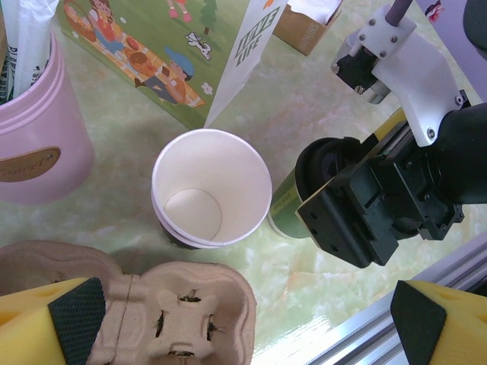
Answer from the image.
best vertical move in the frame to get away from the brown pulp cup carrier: up
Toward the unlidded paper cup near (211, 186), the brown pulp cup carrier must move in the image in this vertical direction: up.
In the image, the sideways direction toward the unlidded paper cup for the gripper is left.
